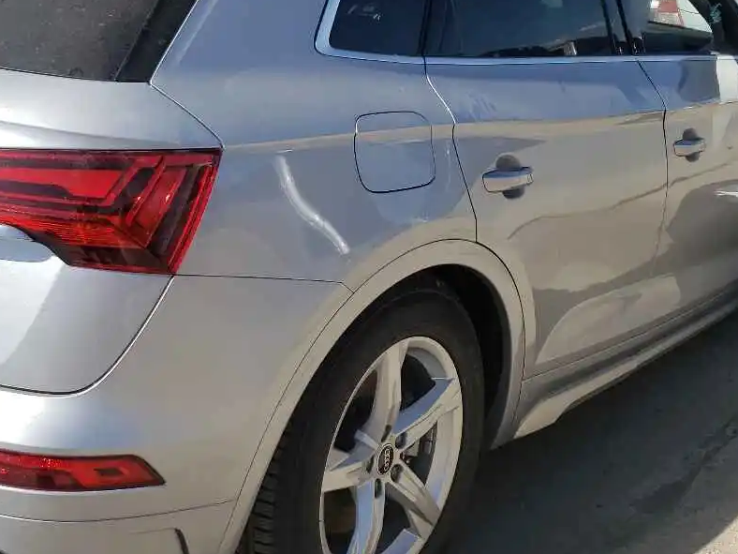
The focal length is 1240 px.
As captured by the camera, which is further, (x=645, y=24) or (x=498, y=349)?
(x=645, y=24)

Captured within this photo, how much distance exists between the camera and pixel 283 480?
2459 millimetres

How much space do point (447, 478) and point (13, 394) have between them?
1268mm

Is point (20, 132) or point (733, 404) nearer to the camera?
point (20, 132)

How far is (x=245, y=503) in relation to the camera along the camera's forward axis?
239cm

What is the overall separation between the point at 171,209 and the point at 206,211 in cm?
7

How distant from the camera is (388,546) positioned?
2.95 metres

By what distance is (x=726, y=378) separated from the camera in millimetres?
4632

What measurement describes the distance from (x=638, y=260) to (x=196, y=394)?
72.2 inches

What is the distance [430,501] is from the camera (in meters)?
2.97

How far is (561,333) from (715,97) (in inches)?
45.9

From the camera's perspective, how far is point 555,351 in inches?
132

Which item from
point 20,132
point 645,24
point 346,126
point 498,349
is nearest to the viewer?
point 20,132

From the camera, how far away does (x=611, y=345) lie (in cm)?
365

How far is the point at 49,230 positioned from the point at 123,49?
364 millimetres

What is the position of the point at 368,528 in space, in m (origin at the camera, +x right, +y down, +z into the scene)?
(0.00, 0.55, 2.78)

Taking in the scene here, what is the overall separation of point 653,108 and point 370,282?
4.83ft

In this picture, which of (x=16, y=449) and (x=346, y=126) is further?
(x=346, y=126)

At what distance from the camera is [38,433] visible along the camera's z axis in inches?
81.1

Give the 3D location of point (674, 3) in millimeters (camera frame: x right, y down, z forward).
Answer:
(1012, -911, 4184)

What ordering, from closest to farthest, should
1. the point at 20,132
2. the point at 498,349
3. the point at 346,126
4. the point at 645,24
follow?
the point at 20,132 < the point at 346,126 < the point at 498,349 < the point at 645,24

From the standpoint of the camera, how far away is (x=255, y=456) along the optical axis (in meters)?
2.35

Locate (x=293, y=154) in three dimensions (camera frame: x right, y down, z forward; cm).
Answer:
(-14, -23, 234)
